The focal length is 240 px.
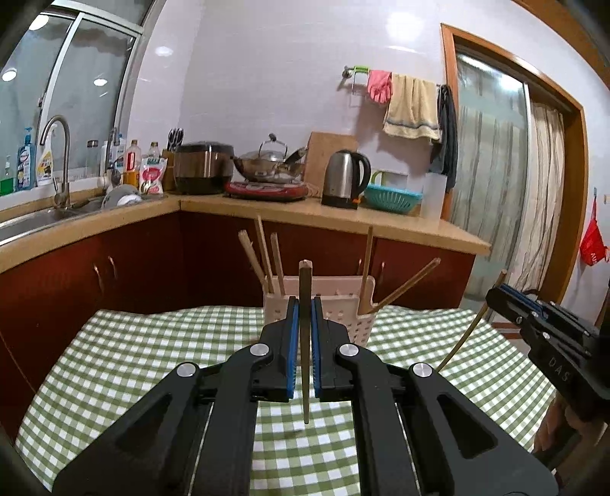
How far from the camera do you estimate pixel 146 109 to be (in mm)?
980

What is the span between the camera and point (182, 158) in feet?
2.793

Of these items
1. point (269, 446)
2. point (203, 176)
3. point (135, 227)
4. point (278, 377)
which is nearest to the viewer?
point (278, 377)

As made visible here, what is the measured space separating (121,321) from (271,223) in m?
0.530

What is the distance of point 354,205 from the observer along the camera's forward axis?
90.0 cm

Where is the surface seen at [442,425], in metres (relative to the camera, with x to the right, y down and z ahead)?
(0.035, 0.046, 0.039)

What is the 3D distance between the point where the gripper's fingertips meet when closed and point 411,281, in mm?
236

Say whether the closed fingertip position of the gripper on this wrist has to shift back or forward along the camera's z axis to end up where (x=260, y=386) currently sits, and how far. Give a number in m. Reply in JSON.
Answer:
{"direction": "back", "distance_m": 0.069}

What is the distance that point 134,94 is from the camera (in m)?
0.847

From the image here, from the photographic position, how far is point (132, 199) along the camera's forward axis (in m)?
0.679

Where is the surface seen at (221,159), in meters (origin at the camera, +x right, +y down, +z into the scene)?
(-0.370, -0.383, 0.941)

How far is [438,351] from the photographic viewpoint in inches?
16.04

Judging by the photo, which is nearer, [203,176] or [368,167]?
[368,167]

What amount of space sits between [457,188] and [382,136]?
2.210 feet

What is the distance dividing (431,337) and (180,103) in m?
1.854

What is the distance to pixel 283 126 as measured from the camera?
118.8cm

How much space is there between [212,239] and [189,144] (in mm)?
444

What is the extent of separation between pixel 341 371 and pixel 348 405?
0.983 feet

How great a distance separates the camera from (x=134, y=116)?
913 millimetres

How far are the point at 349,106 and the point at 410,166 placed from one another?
45.9 centimetres

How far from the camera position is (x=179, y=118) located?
1.286m

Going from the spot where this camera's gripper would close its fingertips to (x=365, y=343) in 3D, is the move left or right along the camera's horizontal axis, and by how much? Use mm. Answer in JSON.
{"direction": "right", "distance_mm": 107}

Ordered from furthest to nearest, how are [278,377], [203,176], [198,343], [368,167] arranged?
1. [203,176]
2. [368,167]
3. [198,343]
4. [278,377]

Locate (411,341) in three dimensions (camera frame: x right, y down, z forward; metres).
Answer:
(0.230, 0.206, 0.444)

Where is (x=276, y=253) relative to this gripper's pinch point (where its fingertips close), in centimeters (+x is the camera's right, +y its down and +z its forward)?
(-3.3, -2.7, 14.0)

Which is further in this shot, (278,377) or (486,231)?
(486,231)

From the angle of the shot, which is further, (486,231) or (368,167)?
(486,231)
